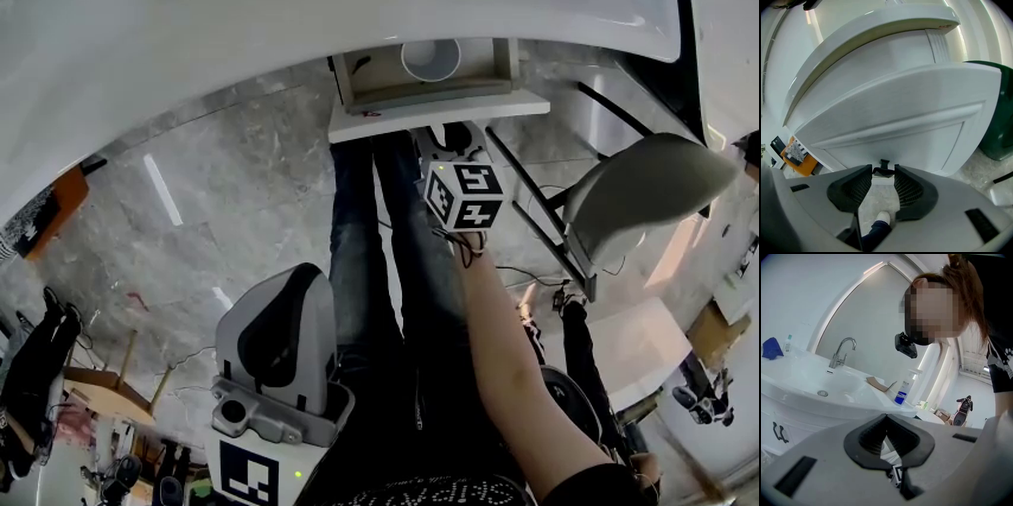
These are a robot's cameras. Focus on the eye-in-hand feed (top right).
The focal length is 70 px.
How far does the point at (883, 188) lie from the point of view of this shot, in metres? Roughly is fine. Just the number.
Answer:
0.48
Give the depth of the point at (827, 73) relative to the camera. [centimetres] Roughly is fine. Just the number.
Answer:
15
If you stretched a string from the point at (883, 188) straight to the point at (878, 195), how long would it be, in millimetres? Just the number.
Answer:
72
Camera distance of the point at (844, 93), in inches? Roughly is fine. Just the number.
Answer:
7
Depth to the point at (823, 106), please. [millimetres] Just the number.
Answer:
212
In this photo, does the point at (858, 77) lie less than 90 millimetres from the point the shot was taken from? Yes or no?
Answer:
no
